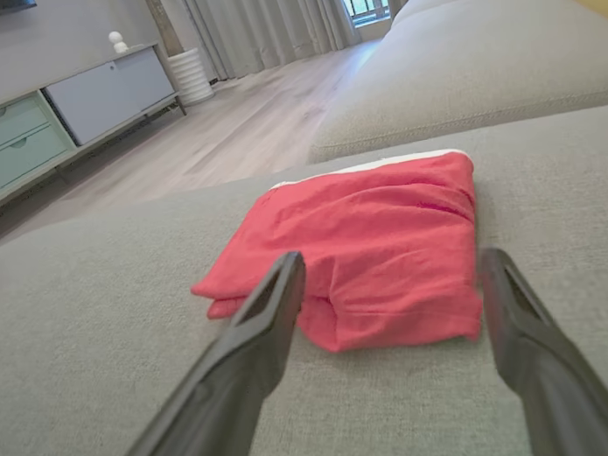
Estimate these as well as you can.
closer to camera (pixel (524, 193) vs pixel (532, 49))	pixel (524, 193)
distance pixel (431, 3) to pixel (524, 193)	1600 mm
pixel (54, 293) depth from viewpoint	410 mm
foreground pick, pixel (169, 343) vs pixel (431, 3)	pixel (169, 343)
pixel (54, 35) depth from viewpoint	2848 mm
pixel (429, 375) camera distance	190 mm
point-to-point distance pixel (54, 35)–pixel (429, 375)	3304 mm
